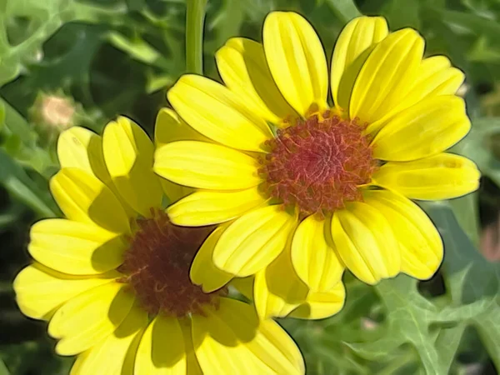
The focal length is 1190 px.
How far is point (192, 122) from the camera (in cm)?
15.2
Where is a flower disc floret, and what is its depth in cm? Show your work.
Position in the image: (318, 163)
Endpoints: (265, 178), (371, 149)
Apparent size = √((371 − 265)² + (178 − 149)²) = 110 px
Actual size ≈ 1.4 cm
Depth = focal length × actual size ÷ apparent size = 1190 × 1.4 ÷ 110 = 15.1 cm
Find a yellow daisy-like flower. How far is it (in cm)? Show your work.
Position in the image: (319, 154)
Endpoints: (159, 174), (467, 132)
Apparent size = √((467 − 159)² + (174 − 132)²) = 311 px
Actual size ≈ 4.0 cm
Depth = focal length × actual size ÷ apparent size = 1190 × 4.0 ÷ 311 = 15.3 cm
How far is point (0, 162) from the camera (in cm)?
17.6
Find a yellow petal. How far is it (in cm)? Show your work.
Position in the image: (430, 177)
Endpoints: (372, 177), (480, 176)
Apparent size = √((480 − 372)² + (177 − 176)²) = 108 px
Actual size ≈ 1.3 cm
Depth = focal length × actual size ÷ apparent size = 1190 × 1.3 ÷ 108 = 14.3 cm
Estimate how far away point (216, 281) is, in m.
0.148
